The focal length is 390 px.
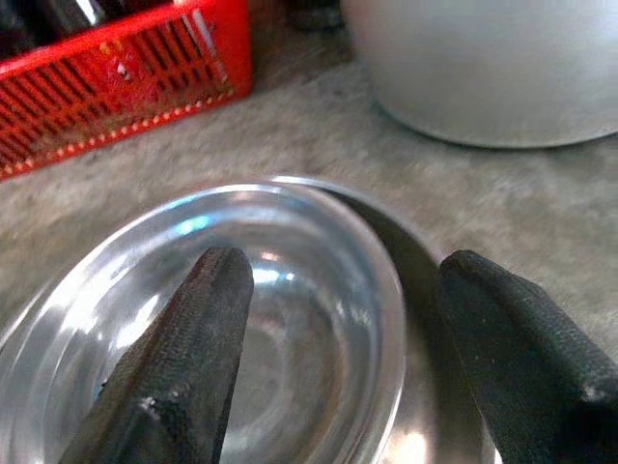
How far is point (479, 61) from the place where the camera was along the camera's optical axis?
166mm

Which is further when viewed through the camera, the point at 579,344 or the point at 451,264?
the point at 451,264

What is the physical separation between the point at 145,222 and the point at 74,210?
14.9 cm

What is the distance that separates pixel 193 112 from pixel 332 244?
222mm

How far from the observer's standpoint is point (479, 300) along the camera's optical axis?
80 mm

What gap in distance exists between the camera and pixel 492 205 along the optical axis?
0.646ft

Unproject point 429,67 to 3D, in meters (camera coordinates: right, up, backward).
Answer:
(0.056, 0.075, -0.182)

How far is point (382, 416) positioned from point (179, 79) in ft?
0.908

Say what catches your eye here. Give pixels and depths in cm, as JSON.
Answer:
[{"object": "bowl", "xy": [280, 289], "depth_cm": 17.8}]

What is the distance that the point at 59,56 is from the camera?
0.256 metres

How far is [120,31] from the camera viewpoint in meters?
0.250

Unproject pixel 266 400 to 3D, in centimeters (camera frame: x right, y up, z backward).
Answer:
(-1.7, -6.9, -15.6)

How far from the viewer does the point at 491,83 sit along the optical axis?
0.172m

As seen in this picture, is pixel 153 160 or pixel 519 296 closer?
pixel 519 296

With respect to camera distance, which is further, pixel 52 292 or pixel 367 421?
pixel 52 292

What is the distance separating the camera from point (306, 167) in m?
0.248

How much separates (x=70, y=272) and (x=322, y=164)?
14.7cm

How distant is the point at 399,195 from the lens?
21.2 centimetres
